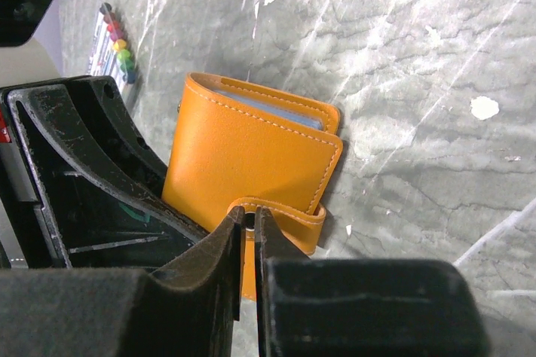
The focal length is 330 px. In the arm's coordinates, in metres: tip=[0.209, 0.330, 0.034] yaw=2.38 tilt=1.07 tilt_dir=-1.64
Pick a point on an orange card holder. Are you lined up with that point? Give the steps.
Orange card holder: at (257, 147)
Going straight down, the gripper lands at: (293, 206)
Gap right in the picture ~ 0.003 m
Gap up in the picture ~ 0.032 m
Picture right, in the arm's axes = (cos(yaw), sin(yaw)) = (cos(2.38), sin(2.38)) = (-0.724, 0.690)
Picture up, in the arm's axes = (-sin(yaw), cos(yaw)) = (-0.690, -0.724)
Move = gap right * picture right + gap up * picture up = 0.003 * (-0.724, 0.690) + 0.032 * (-0.690, -0.724) = (-0.024, -0.021) m
Target = tip + move = (0.209, 0.330) + (-0.024, -0.021) = (0.185, 0.309) m
Distance to move = sqrt((-0.024)**2 + (-0.021)**2) = 0.032 m
Lined up (within 0.02 m)? 0.032 >= 0.02, so no
